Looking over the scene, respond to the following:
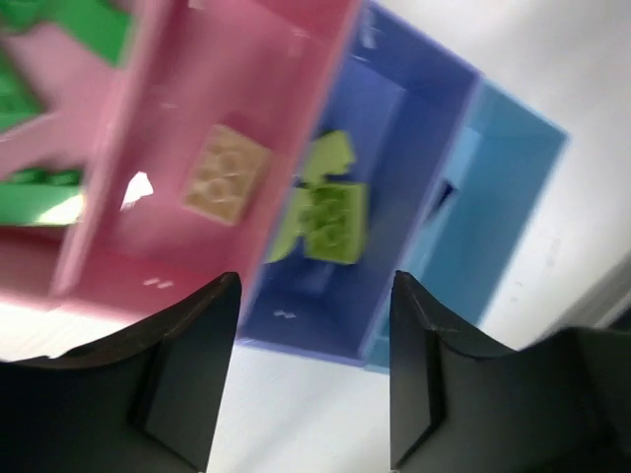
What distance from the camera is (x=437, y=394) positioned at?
0.240 feet

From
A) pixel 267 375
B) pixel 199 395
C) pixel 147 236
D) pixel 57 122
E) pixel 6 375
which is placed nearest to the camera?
pixel 6 375

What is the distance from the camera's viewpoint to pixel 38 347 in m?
0.22

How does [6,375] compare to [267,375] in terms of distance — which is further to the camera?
[267,375]

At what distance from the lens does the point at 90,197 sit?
0.494 feet

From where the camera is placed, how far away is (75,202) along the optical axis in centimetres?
18.6

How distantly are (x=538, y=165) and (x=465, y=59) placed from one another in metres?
0.09

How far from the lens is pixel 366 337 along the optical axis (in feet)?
0.70

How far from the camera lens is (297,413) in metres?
0.30

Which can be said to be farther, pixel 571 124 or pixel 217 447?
pixel 571 124

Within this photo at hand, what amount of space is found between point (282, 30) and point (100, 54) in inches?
3.90

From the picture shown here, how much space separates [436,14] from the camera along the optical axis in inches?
9.86

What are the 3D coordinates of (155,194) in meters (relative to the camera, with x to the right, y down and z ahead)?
(-0.092, -0.026, 0.221)

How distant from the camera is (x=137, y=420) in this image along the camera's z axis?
0.07 metres

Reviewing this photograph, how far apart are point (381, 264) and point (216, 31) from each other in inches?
6.17

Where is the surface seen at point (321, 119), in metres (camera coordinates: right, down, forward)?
(0.004, -0.075, 0.241)

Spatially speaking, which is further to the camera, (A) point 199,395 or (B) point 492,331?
(B) point 492,331

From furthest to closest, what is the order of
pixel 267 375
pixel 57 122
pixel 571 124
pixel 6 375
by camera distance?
pixel 571 124 > pixel 267 375 > pixel 57 122 > pixel 6 375

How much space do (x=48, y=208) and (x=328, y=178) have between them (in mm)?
150

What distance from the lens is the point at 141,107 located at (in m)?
0.21

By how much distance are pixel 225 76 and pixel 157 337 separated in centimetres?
17.8

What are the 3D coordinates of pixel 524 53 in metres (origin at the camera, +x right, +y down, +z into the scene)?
(0.153, -0.137, 0.281)

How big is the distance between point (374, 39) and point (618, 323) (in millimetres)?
409
